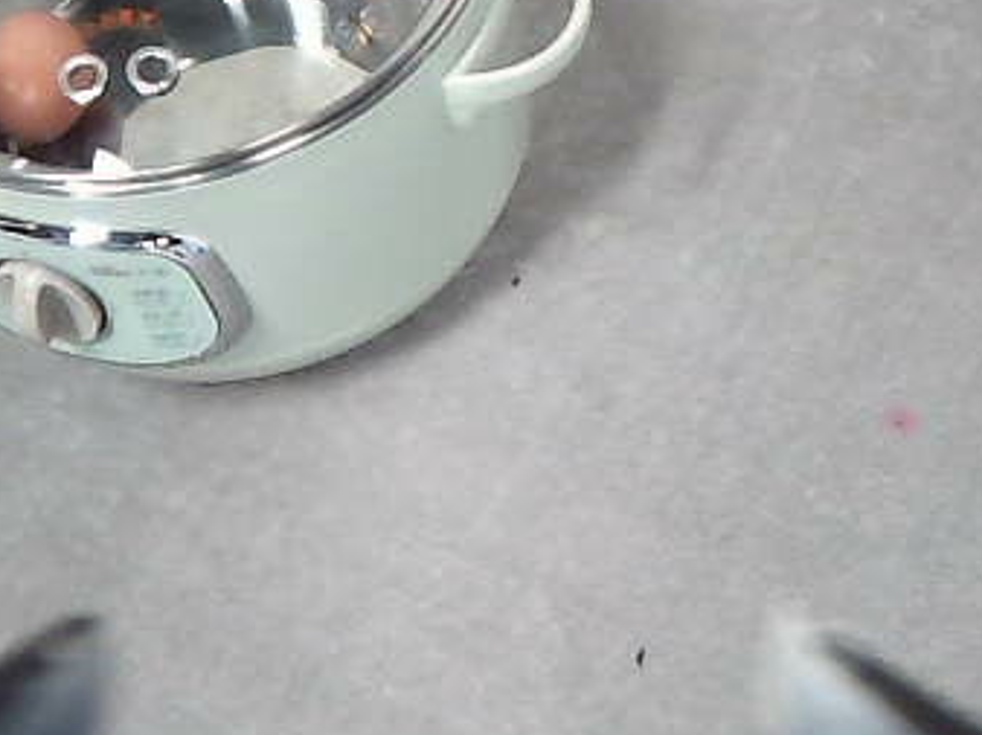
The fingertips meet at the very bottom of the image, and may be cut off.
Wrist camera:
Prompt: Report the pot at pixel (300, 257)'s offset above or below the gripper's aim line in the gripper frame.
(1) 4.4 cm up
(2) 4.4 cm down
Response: 2

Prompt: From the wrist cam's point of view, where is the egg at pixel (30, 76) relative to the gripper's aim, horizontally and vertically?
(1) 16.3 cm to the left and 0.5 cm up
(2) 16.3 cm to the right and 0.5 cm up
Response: 1

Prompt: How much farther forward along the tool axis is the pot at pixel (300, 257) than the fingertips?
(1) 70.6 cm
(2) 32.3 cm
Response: 2

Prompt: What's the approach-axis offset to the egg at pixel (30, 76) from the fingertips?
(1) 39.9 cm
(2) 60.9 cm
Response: 1

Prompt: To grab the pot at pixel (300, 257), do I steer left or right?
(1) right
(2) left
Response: 2

